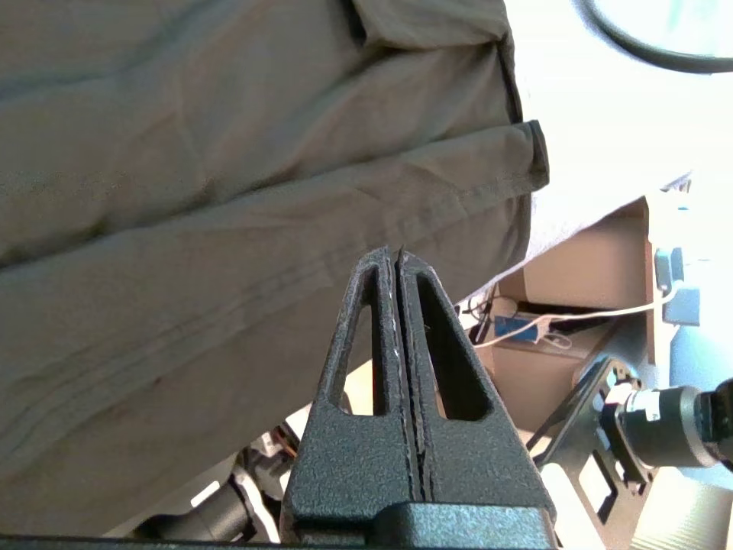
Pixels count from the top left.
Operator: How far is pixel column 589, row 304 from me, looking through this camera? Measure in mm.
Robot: 1281 mm
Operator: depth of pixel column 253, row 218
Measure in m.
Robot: 0.249 m
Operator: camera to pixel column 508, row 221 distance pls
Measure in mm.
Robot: 478 mm
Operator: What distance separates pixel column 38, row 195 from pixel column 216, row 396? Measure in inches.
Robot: 5.0 in
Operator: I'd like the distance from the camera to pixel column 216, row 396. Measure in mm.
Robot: 258 mm
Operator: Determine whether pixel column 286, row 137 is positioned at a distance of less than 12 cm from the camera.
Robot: no
